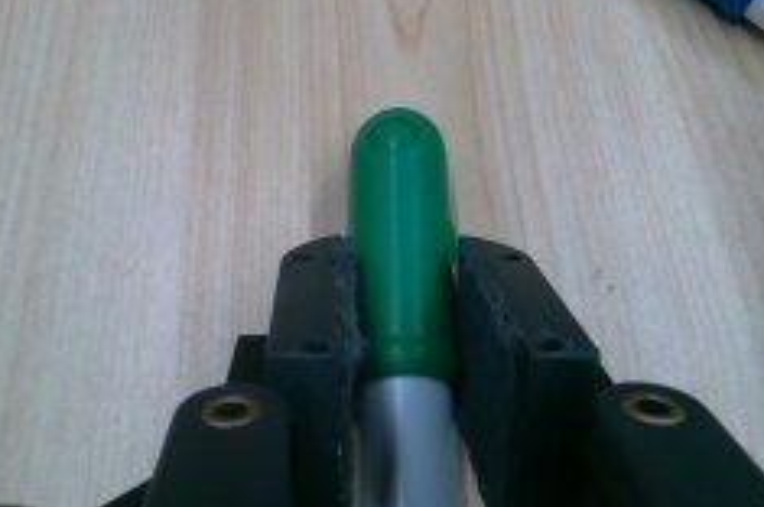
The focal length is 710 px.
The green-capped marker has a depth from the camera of 0.09 meters.
